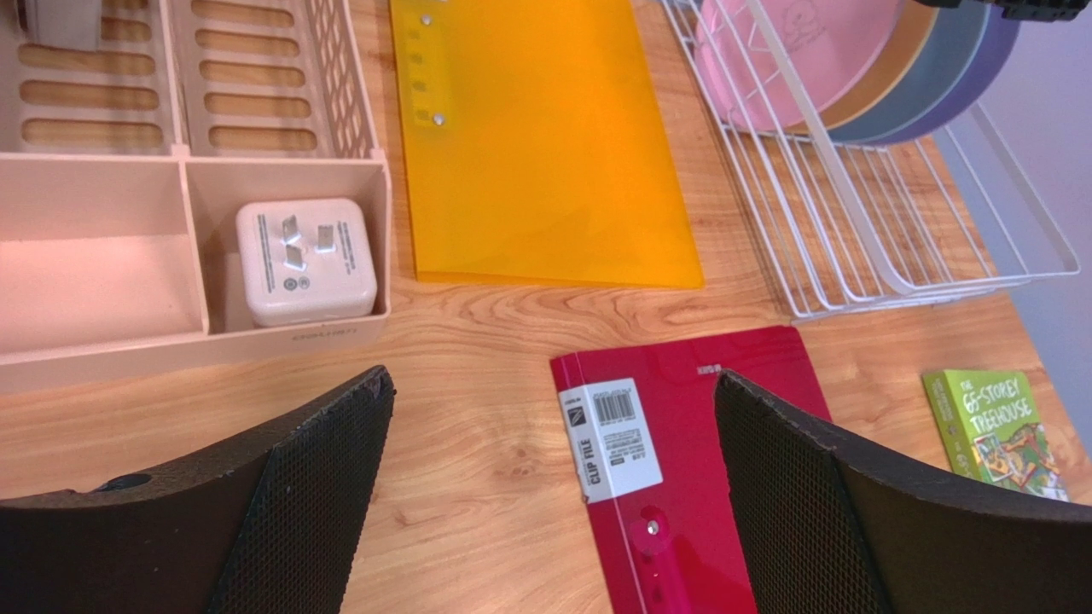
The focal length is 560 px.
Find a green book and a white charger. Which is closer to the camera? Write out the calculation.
Green book: at (994, 428), depth ≈ 52.1 cm
White charger: at (308, 262), depth ≈ 25.7 cm
Compare the depths: 25.7 < 52.1
Closer to the camera: white charger
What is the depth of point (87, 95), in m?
0.296
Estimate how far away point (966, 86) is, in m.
0.515
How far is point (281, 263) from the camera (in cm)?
25.2
